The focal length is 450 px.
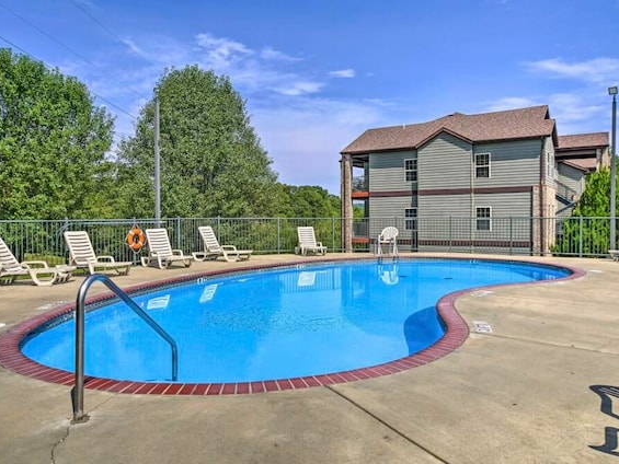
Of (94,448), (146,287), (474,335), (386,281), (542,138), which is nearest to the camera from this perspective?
(94,448)

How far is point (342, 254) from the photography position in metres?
17.4

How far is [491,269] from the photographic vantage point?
14.0 meters

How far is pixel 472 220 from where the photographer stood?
835 inches

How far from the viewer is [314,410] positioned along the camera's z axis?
2.94m

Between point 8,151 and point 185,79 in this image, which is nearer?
point 8,151

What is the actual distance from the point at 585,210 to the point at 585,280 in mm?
10748

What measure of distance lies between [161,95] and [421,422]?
2676 centimetres

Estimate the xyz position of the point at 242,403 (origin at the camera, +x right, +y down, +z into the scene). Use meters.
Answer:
(-0.46, 1.18, 3.09)

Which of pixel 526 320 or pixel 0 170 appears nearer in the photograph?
pixel 526 320

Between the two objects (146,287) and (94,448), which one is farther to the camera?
(146,287)

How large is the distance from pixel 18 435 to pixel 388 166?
73.6 feet

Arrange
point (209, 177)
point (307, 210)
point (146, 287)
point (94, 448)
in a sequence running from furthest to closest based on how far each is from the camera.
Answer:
point (307, 210) > point (209, 177) > point (146, 287) > point (94, 448)

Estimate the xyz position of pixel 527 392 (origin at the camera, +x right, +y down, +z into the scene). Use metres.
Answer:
(1.58, 1.16, 3.24)

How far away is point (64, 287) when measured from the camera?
8.94 meters

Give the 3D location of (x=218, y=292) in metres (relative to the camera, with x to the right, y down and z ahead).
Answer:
(-2.02, 1.35, 10.01)

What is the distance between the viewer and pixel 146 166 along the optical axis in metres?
24.4

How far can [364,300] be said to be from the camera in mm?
9243

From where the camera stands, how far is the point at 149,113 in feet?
84.9

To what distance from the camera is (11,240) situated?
17.9m

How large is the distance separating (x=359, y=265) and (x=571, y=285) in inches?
285

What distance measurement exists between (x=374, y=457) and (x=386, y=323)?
16.6 feet

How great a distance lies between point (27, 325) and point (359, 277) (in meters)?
8.53
